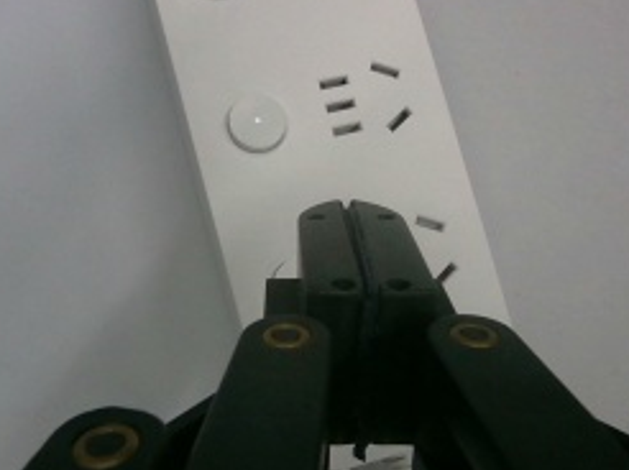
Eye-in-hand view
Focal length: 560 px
**Question:** Find the distance between the power strip at <320, 126> and the round button at <256, 116>. (in m)
**Answer:** 0.017 m.

**Question:** What width must the gripper clear to close on the round button at <256, 116>? (in m)
**Answer:** 0.014 m.

